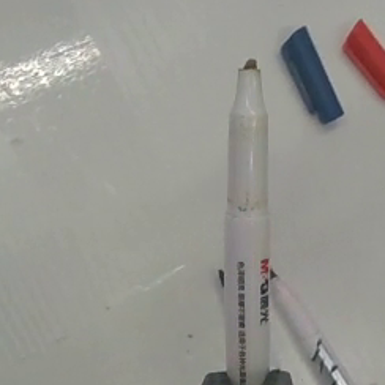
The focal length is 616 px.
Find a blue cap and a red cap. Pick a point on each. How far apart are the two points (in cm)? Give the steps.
Blue cap: at (313, 73), depth ~ 26.5 cm
Red cap: at (379, 62), depth ~ 27.9 cm
Gap in the image plane ~ 3.2 cm
Depth gap = 27.9 - 26.5 = 1.4 cm
Straight-line distance = sqrt(gap in the image plane**2 + depth gap**2) = sqrt(3.2**2 + 1.4**2) = 3.5 cm
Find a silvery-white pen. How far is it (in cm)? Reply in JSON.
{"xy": [245, 215], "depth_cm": 13.0}
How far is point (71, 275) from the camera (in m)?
0.23
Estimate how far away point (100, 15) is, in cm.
24.0
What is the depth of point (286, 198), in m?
0.27
